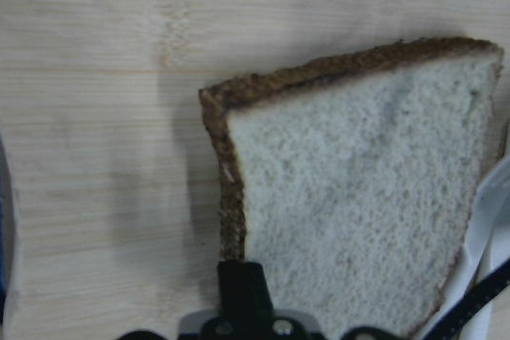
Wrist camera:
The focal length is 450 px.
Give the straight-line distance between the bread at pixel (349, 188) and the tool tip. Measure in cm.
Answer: 5.3cm.
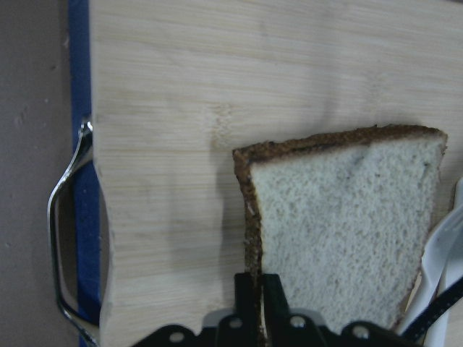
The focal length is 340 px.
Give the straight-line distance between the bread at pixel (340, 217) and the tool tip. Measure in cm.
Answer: 5.4cm.
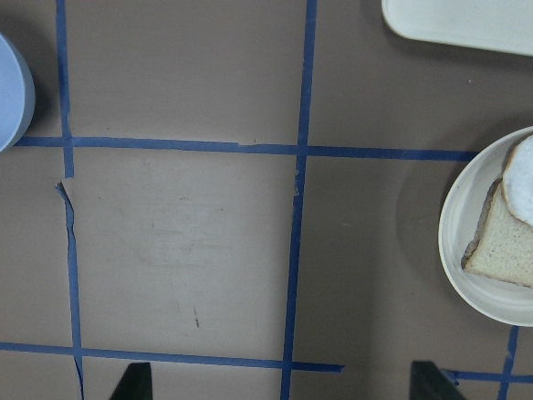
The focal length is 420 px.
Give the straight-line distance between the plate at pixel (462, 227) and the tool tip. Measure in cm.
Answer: 34.0cm.
